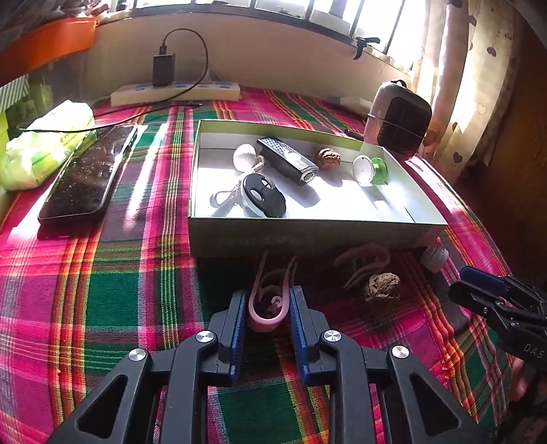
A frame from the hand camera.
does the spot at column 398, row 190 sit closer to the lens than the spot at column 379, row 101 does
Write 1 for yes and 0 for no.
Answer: 1
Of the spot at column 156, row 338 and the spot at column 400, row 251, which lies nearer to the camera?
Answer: the spot at column 156, row 338
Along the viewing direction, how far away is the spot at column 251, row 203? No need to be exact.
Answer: 0.15 metres
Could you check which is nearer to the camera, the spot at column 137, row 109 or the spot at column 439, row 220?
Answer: the spot at column 439, row 220
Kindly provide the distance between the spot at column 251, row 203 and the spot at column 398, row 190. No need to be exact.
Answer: 0.21 metres
